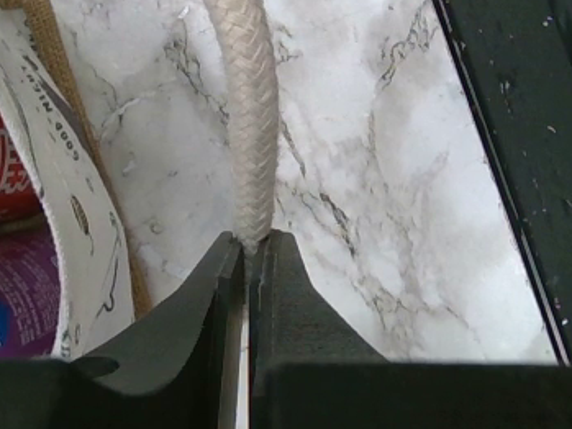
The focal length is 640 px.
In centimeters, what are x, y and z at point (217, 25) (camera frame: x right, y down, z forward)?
(-1.2, -3.3, 10.9)

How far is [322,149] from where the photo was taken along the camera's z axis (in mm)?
279

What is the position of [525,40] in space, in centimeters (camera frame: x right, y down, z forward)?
(10.1, -7.3, 26.5)

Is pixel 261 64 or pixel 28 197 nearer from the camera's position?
pixel 261 64

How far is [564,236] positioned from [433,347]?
0.236 ft

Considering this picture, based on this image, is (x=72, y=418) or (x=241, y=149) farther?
(x=241, y=149)

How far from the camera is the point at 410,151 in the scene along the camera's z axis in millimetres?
274

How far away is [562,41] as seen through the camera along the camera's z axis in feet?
0.863

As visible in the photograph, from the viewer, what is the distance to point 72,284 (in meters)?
0.169

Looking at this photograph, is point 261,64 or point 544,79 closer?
point 261,64

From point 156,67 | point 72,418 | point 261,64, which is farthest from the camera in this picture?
point 156,67

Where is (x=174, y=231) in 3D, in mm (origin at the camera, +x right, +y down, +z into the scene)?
(-50, 7, 289)

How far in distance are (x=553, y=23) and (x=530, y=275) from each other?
0.106 metres

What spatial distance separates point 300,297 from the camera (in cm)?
10.3

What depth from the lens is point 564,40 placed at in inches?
10.35

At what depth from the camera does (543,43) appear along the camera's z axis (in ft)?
0.867

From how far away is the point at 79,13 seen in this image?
0.289 metres

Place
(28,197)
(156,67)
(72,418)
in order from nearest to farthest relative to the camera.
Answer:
(72,418) → (28,197) → (156,67)

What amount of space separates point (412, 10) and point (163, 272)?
15.9cm

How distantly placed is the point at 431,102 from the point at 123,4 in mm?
145

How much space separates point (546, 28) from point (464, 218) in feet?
0.285

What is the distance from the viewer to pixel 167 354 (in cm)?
8.1
